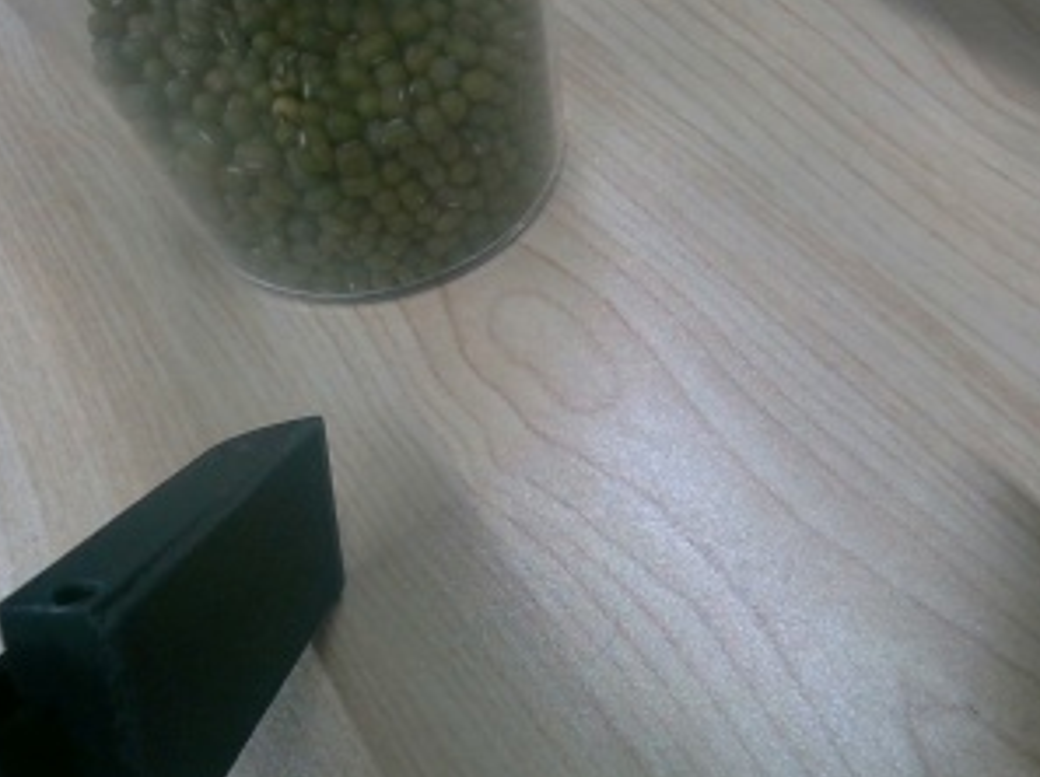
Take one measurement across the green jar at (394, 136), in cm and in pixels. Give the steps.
Physical span ≈ 4.5 cm
Endpoints: (148, 136), (558, 136)
Apparent span = 558 − 148 = 410 px
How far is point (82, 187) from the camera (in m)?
0.10
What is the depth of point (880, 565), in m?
0.08
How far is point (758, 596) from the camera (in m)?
0.08
